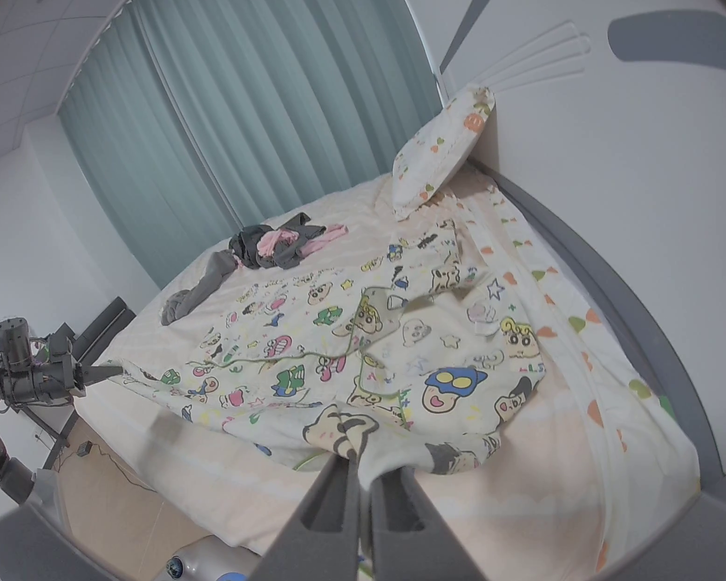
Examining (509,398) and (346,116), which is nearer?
(509,398)

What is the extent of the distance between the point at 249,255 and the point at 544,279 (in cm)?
75.8

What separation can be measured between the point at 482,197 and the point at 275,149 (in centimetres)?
147.0

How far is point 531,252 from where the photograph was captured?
0.34 metres

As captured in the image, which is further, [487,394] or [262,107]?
[262,107]

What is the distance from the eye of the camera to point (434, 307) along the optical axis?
0.30 m

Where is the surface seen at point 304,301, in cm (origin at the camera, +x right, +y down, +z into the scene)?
(-10.7, 2.0, 43.5)

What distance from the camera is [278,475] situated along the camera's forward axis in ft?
0.64

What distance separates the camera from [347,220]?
0.74 m

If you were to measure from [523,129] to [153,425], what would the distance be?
2.871 feet

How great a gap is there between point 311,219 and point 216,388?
2.787 ft

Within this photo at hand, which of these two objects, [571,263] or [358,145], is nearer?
[571,263]

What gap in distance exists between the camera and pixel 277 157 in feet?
5.02

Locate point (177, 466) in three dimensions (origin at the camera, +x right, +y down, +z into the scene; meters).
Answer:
(-0.261, 0.239, 0.229)

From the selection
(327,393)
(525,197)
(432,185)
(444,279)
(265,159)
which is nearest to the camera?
(327,393)

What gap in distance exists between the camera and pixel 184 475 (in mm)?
216

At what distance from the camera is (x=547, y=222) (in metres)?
0.38

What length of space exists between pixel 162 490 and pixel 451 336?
46.0 cm

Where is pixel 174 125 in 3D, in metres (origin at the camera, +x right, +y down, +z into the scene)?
(-1.413, -1.302, 1.346)

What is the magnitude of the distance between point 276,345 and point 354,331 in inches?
5.72

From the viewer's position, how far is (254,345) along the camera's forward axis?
38.2 cm

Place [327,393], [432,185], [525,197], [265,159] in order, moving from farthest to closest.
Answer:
[265,159] → [432,185] → [525,197] → [327,393]

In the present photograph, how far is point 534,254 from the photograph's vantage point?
34.0 cm
